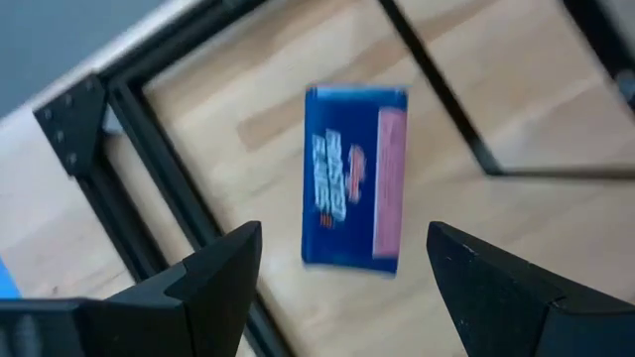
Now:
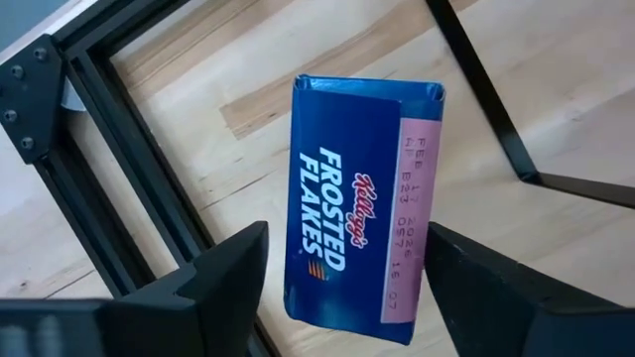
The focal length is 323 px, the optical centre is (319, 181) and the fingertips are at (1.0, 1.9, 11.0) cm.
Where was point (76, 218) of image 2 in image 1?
[111, 225]
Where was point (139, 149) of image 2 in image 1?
[166, 162]
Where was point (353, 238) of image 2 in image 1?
[351, 195]
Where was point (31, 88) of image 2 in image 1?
[77, 114]
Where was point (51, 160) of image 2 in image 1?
[91, 175]
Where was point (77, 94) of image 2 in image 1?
[117, 119]
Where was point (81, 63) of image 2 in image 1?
[121, 93]
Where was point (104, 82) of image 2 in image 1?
[140, 108]
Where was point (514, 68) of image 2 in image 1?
[476, 87]
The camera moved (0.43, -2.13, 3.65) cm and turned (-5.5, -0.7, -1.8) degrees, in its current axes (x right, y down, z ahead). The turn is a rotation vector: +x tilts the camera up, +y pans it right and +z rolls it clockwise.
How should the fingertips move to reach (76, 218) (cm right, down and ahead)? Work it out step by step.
Match in image 1: (111, 225)
Lens distortion: small
Without the rotation = (111, 225) rotated by (5.5, 0.7, 1.8) degrees = (117, 187)
Parallax in x = 117 − 76 = 41 px
Pixels from centre = 117 − 319 = -202 px
Depth = (focal length × move right − pixels from centre × move ahead) ÷ parallax = (323 × 0.43 − (-202) × 3.65) ÷ 41 = (138.89 − (-737.3)) ÷ 41 = 876.19 ÷ 41 = 21.4 cm
Right of the camera ≈ -16.3 cm
Down from the camera ≈ 2.5 cm
From the fingertips = (right, down, depth) − fingertips = (-16.3, 2.5, 21.4) − (1.0, 1.9, 11.0) = (-17.3, 0.6, 10.4) cm
Between the fingers? no
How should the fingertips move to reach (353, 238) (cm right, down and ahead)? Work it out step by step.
Match in image 1: (351, 195)
Lens distortion: small
Without the rotation = (351, 195) rotated by (5.5, 0.7, 1.8) degrees = (355, 165)
Parallax in y = 165 − 238 = -73 px
Pixels from centre = 165 − 181 = -16 px
Depth = (focal length × move down − pixels from centre × move ahead) ÷ parallax = (323 × (-2.13) − (-16) × 3.65) ÷ (-73) = (-687.99 − (-58.4)) ÷ (-73) = -629.59 ÷ (-73) = 8.6 cm
Right of the camera = (x − centre x) × depth ÷ focal length = (353 − 319) × 8.6 ÷ 323 = 0.9 cm
Down from the camera = (y − centre y) × depth ÷ focal length = (238 − 181) × 8.6 ÷ 323 = 1.5 cm
From the fingertips = (right, down, depth) − fingertips = (0.9, 1.5, 8.6) − (1.0, 1.9, 11.0) = (-0.1, -0.4, -2.4) cm
Between the fingers? maybe
